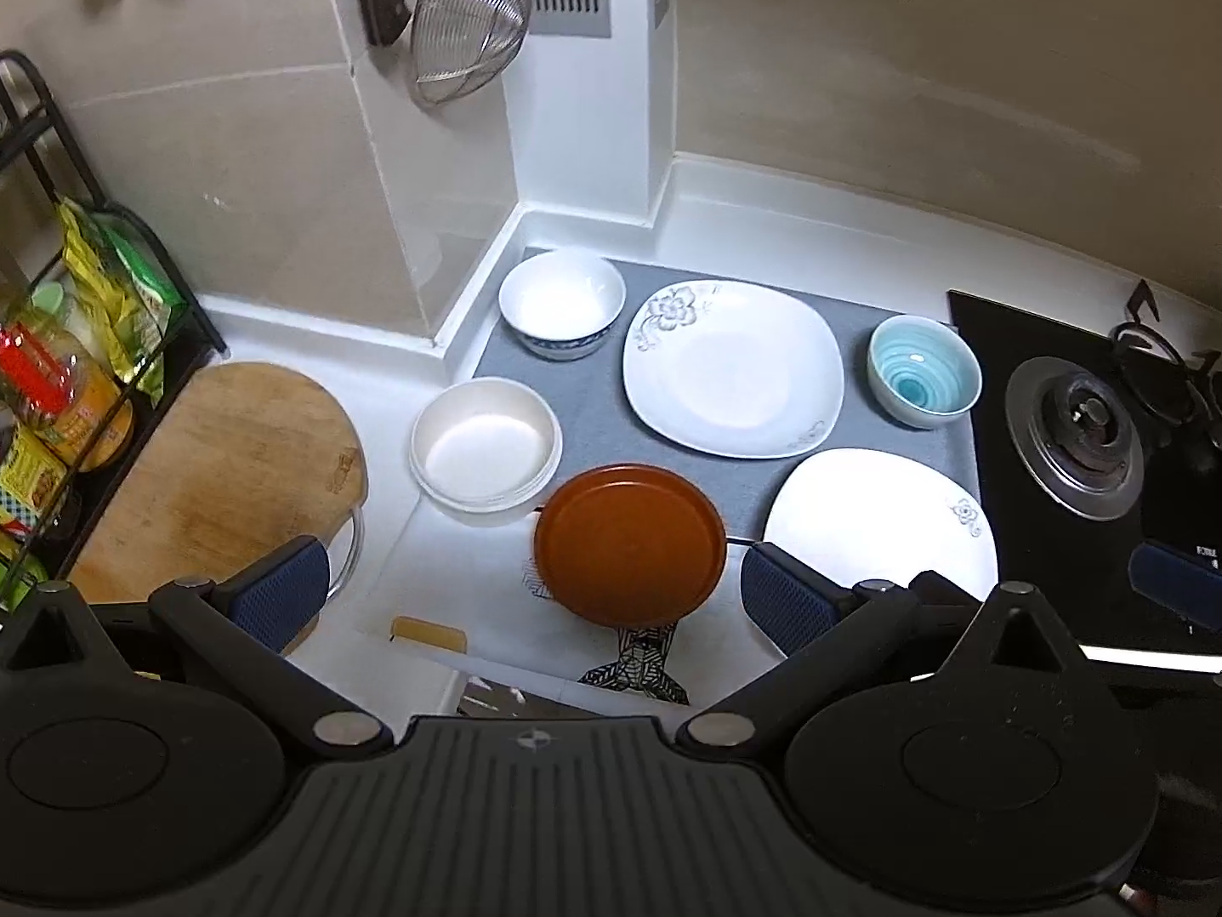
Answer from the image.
> If the burner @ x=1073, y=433 were pushed a little toward the left edge of the frame, would it get farther from the centre?
No
> Gust hitting the burner on its centre-facing side: would it move right or left in the photo?
Right
